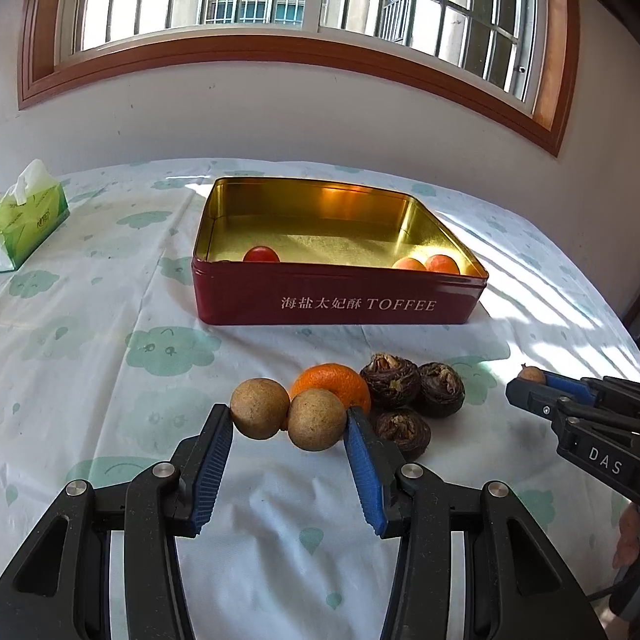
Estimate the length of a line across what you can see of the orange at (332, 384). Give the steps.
Actual size ≈ 3.7 cm
Endpoints: (297, 377), (369, 392)
Apparent size = √((369 − 297)² + (392 − 377)²) = 74 px
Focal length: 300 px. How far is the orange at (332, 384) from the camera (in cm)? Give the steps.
Distance from the camera = focal length × actual size ÷ apparent size = 300 × 3.7 ÷ 74 = 15.0 cm
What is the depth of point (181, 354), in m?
0.188
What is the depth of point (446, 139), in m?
0.564
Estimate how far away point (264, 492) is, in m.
0.134
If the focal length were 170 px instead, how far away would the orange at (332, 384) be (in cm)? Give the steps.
Distance from the camera = focal length × actual size ÷ apparent size = 170 × 3.7 ÷ 74 = 8.5 cm
